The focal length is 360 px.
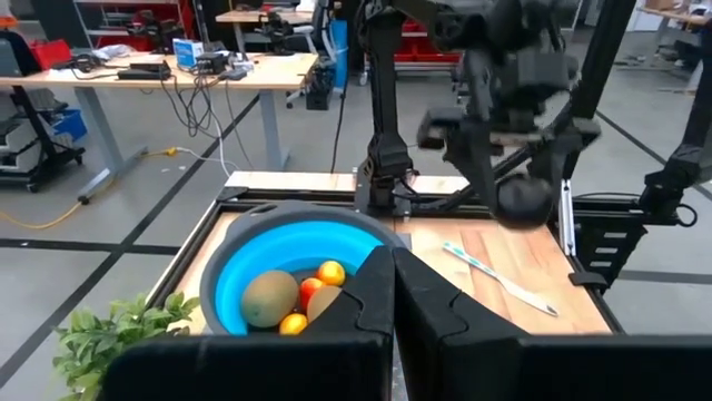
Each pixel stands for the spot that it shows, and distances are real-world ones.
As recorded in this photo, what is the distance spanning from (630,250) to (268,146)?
7.362ft

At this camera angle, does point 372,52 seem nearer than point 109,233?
Yes

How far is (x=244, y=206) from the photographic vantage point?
0.825 metres

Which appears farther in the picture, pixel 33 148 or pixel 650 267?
pixel 33 148

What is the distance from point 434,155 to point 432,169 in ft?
0.809

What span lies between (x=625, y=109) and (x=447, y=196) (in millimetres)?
4156

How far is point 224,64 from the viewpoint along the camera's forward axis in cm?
210.0

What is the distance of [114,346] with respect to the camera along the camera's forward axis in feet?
1.288

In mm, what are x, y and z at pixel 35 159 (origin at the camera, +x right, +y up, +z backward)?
(-2271, 308, -2497)

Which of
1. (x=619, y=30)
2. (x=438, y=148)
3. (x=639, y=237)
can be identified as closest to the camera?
(x=438, y=148)

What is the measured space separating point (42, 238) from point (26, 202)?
21.10 inches

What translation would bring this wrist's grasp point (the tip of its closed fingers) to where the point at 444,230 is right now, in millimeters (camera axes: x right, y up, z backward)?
(173, -37, -665)

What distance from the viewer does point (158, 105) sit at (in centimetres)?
386.4

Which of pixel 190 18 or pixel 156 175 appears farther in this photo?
pixel 190 18

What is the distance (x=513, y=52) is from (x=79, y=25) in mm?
5845

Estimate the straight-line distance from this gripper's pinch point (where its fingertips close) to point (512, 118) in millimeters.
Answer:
313

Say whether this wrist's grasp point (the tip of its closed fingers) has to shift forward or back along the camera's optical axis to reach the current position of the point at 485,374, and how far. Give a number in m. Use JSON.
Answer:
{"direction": "back", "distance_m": 0.066}

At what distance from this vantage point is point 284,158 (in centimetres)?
288.6

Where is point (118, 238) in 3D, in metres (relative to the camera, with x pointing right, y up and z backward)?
(-1.417, -0.207, -2.103)

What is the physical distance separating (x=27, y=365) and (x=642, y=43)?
23.979ft

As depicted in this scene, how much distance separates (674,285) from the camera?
177.3 centimetres

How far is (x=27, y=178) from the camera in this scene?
2.434 meters

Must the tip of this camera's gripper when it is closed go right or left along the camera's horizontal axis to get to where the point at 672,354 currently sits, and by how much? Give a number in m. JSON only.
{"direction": "right", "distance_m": 0.020}

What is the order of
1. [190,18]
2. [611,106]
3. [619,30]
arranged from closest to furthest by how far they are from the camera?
[619,30] → [611,106] → [190,18]

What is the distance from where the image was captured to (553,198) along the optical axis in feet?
1.145

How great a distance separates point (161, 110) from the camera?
3.745 meters

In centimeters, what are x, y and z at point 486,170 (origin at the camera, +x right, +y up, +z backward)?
(12.3, 3.2, -34.6)
